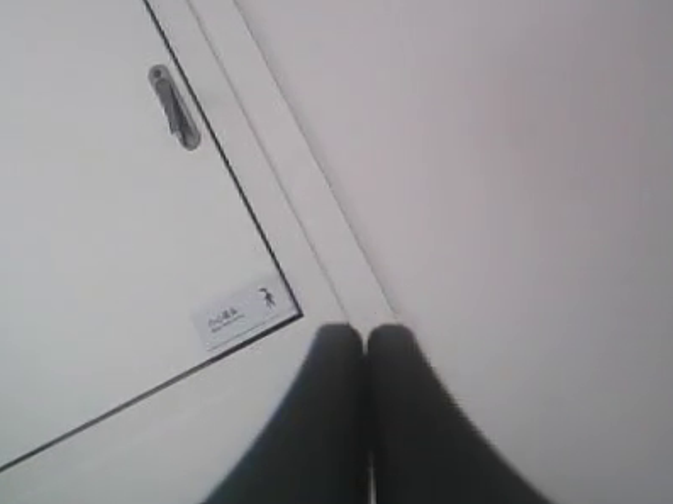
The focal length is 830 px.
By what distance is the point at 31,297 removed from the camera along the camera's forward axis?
90.5cm

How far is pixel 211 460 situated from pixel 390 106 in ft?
1.349

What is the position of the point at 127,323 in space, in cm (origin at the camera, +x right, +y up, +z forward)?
(-21.8, -7.4, 89.3)

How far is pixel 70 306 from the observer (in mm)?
900

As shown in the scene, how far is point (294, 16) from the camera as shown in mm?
894

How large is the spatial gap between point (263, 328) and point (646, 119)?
0.455 m

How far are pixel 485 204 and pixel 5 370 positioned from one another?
0.532m

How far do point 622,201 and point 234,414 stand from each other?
0.456 metres

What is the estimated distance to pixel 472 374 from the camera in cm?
86.4

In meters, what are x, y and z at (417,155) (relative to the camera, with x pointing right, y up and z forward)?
(0.086, 0.102, 0.878)

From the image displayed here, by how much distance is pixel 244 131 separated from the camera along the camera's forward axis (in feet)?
2.919

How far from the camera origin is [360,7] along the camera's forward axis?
2.913 ft

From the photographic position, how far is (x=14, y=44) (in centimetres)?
91.8

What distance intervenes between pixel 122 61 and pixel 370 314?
0.384 metres

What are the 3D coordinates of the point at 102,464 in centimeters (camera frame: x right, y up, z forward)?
(-24.0, -21.6, 89.5)

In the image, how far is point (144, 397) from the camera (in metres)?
0.892

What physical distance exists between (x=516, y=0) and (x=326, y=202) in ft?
0.978

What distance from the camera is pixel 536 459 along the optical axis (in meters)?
0.856
